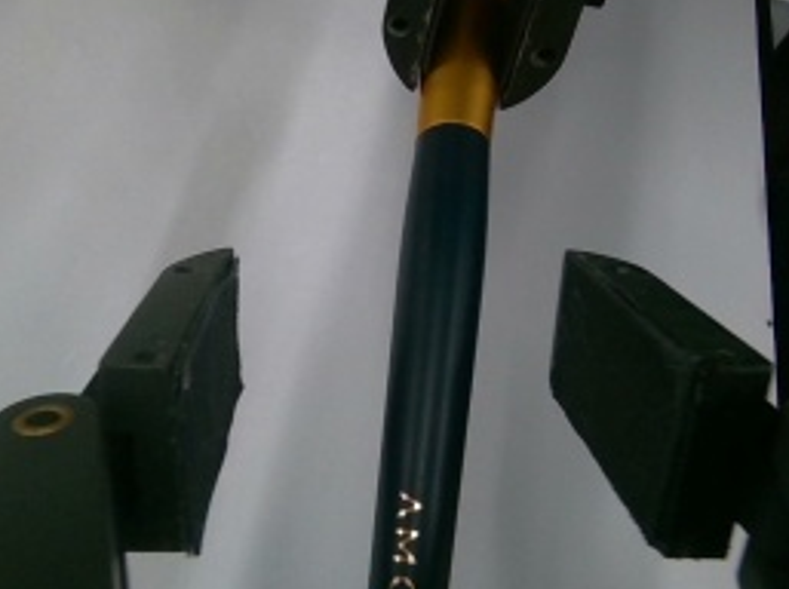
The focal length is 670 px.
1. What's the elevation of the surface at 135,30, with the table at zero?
~0.0 in
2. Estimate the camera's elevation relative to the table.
~6.9 in
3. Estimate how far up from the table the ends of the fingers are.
~2.9 in
